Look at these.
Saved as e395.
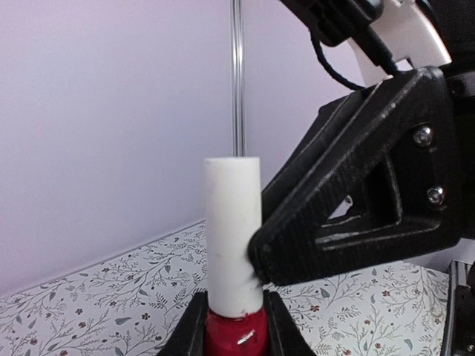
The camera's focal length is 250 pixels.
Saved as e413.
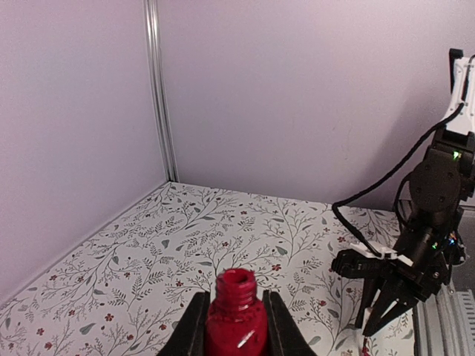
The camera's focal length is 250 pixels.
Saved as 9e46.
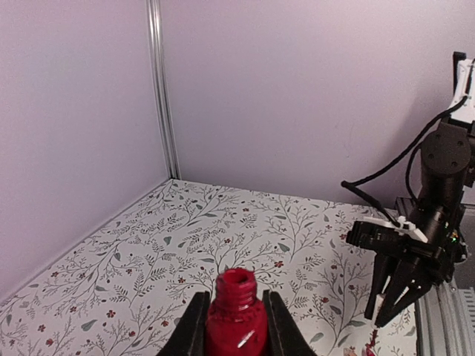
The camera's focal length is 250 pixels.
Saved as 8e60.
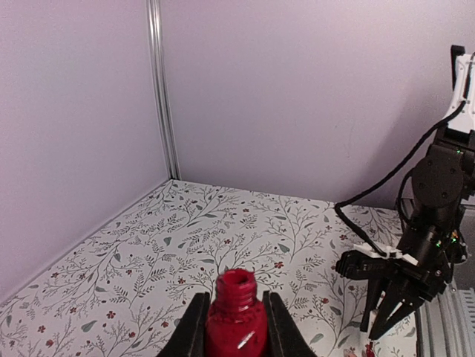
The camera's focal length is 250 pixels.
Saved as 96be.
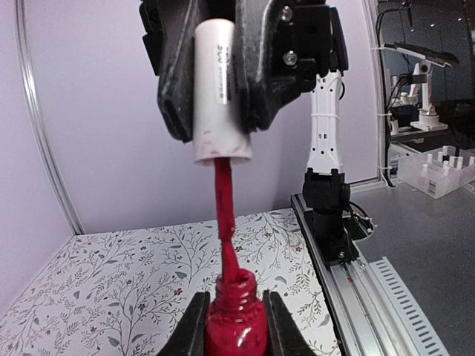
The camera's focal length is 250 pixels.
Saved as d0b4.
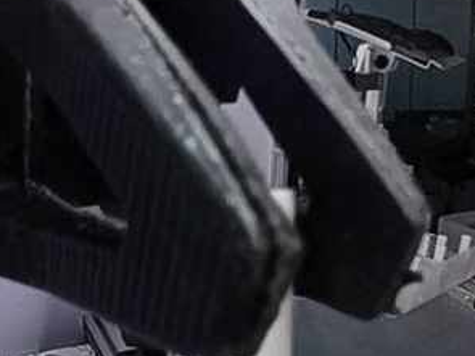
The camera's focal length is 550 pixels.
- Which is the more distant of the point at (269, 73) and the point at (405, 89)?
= point at (405, 89)
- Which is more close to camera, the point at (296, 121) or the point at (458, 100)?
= point at (296, 121)
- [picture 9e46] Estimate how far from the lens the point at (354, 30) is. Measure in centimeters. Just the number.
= 49.2
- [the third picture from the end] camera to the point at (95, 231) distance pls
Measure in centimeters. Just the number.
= 59.1
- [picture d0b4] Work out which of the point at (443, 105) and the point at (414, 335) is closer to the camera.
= point at (414, 335)
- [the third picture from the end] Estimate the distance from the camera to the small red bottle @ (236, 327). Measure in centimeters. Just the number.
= 6.5
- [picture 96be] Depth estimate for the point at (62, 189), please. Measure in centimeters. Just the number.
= 71.5
